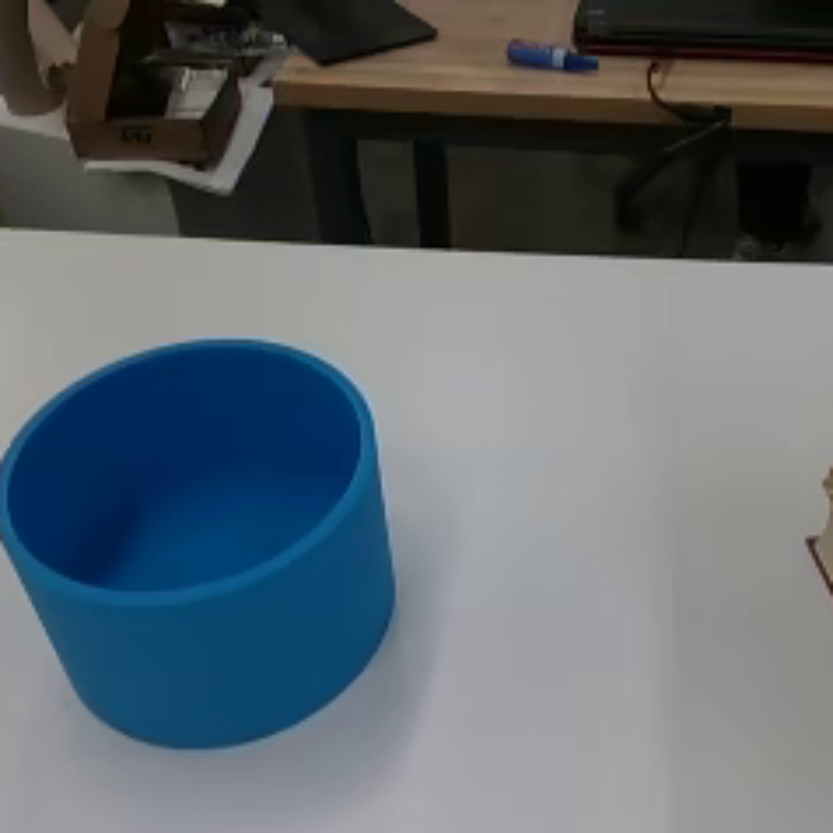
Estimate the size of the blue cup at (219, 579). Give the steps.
Physical span ≈ 19.3 cm
Edges: (144, 354), (270, 732)
Span in pixels = √((270 − 144)² + (732 − 354)²) = 398 px
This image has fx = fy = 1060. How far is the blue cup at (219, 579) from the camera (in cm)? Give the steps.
Depth = focal length × physical span ÷ span in pixels = 1060 × 19.3 ÷ 398 = 51.4 cm
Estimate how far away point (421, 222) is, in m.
1.998
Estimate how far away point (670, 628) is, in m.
0.516
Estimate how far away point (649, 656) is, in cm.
50.5
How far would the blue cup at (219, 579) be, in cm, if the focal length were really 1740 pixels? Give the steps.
Depth = focal length × physical span ÷ span in pixels = 1740 × 19.3 ÷ 398 = 84.4 cm
